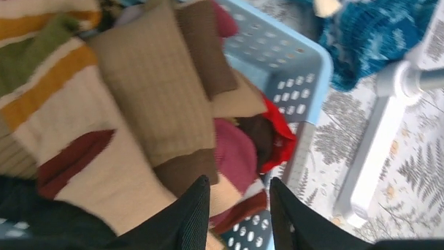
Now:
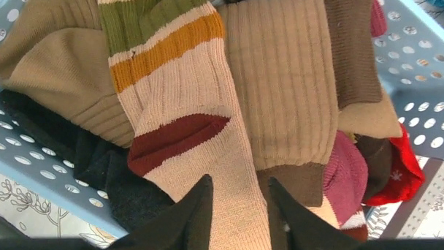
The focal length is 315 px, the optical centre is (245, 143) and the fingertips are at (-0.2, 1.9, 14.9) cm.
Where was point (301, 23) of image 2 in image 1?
[159, 39]
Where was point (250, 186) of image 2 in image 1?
[148, 180]
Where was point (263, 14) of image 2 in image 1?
[128, 37]
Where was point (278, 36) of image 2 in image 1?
[143, 54]
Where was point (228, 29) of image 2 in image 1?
[101, 56]
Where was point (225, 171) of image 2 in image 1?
[124, 174]
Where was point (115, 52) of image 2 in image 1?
[0, 96]
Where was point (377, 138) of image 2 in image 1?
[249, 117]
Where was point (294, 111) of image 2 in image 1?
[172, 111]
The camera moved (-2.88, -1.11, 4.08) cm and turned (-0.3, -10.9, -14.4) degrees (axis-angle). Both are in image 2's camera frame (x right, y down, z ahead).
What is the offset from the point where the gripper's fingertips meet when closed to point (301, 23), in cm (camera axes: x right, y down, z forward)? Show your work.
Same point in image 1: (159, 39)
Lens distortion: small
Without the rotation = (159, 39) rotated by (0.3, 10.9, 14.4) degrees = (248, 29)
Shift in x = 248 − 301 = -53 px
Pixels from centre = 248 − 245 = 3 px
Depth = (focal length × move right − pixels from centre × move ahead) ÷ shift = (315 × (-2.88) − 3 × 4.08) ÷ (-53) = (-907.2 − 12.24) ÷ (-53) = -919.44 ÷ (-53) = 17.3 cm
Right of the camera = (x − centre x) × depth ÷ focal length = (301 − 245) × 17.3 ÷ 315 = 3.1 cm
Down from the camera = (y − centre y) × depth ÷ focal length = (23 − 143) × 17.3 ÷ 315 = -6.6 cm
From the fingertips = (right, down, depth) − fingertips = (3.1, -6.6, 17.3) − (-0.2, 1.9, 14.9) = (3.3, -8.5, 2.4) cm
Is that point where the fingertips would close? no
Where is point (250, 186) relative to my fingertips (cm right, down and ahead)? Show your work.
Same point in image 1: (148, 180)
Lens distortion: small
Without the rotation = (148, 180) rotated by (0.3, 10.9, 14.4) degrees = (205, 160)
Shift in x = 205 − 250 = -45 px
Pixels from centre = 205 − 245 = -40 px
Depth = (focal length × move right − pixels from centre × move ahead) ÷ shift = (315 × (-2.88) − (-40) × 4.08) ÷ (-45) = (-907.2 − (-163.2)) ÷ (-45) = -744 ÷ (-45) = 16.5 cm
Right of the camera = (x − centre x) × depth ÷ focal length = (250 − 245) × 16.5 ÷ 315 = 0.3 cm
Down from the camera = (y − centre y) × depth ÷ focal length = (186 − 143) × 16.5 ÷ 315 = 2.3 cm
From the fingertips = (right, down, depth) − fingertips = (0.3, 2.3, 16.5) − (-0.2, 1.9, 14.9) = (0.5, 0.4, 1.6) cm
Is that point where the fingertips would close? maybe
